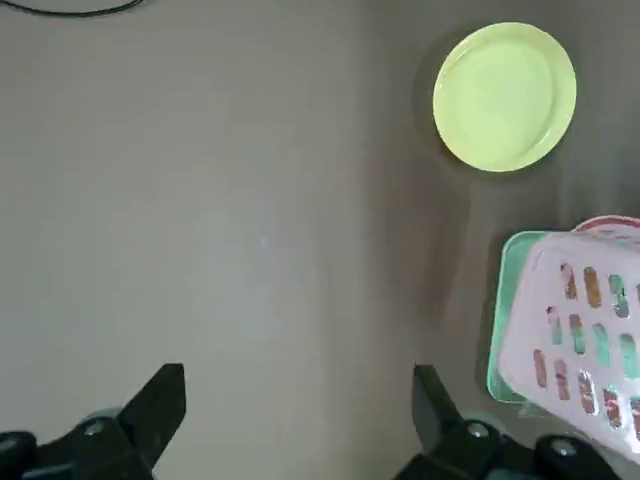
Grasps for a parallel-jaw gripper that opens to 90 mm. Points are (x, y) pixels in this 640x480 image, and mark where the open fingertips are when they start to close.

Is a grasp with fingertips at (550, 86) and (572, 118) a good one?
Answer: No

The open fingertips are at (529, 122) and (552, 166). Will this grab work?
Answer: Yes

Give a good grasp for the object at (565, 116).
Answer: [[542, 101], [581, 104]]

